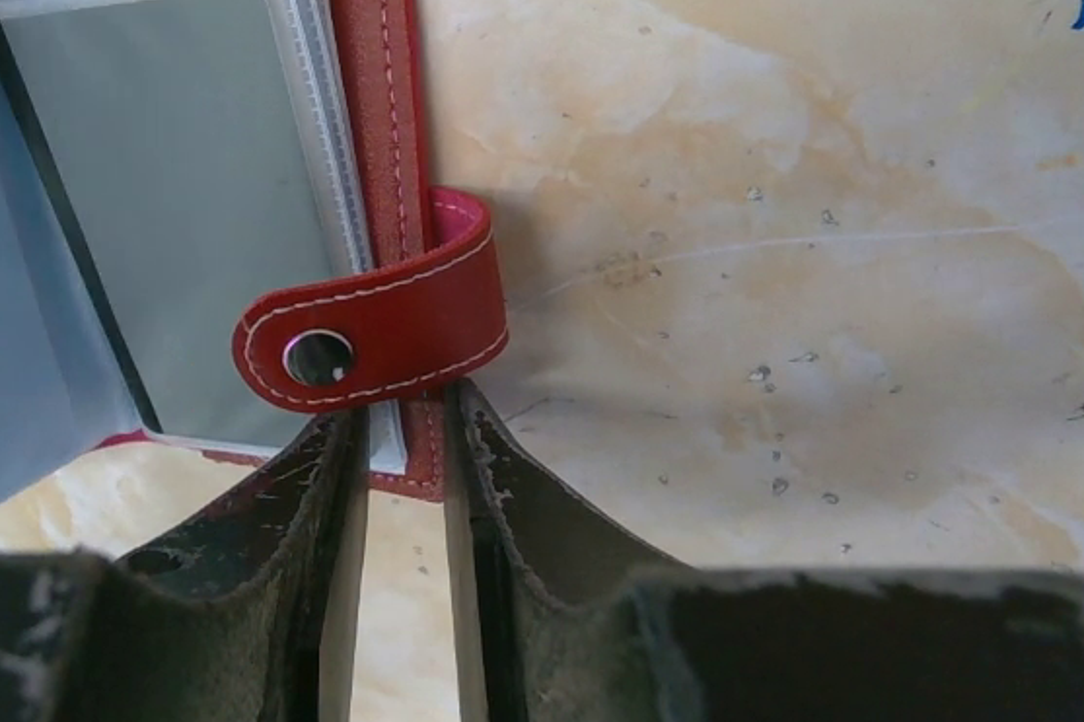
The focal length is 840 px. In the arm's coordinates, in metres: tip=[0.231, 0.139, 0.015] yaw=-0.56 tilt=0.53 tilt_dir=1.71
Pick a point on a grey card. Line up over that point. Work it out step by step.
Grey card: pixel (144, 82)
Going straight down, the gripper lands at: (406, 394)
Error right in the image ≈ -0.042 m
Error up in the image ≈ 0.053 m
Image right, in the arm's axes = (cos(yaw), sin(yaw)) = (cos(-0.56), sin(-0.56)) = (0.847, -0.531)
Image up, in the arm's axes = (-sin(yaw), cos(yaw)) = (0.531, 0.847)
Move = error right × image right + error up × image up = -0.042 × (0.847, -0.531) + 0.053 × (0.531, 0.847) = (-0.007, 0.067) m
New position = tip + move = (0.231, 0.139) + (-0.007, 0.067) = (0.224, 0.206) m
Distance to move = √((-0.007)² + 0.067²) = 0.067 m
Lined up before the move (within 0.02 m)? 0.067 ≥ 0.02, so no
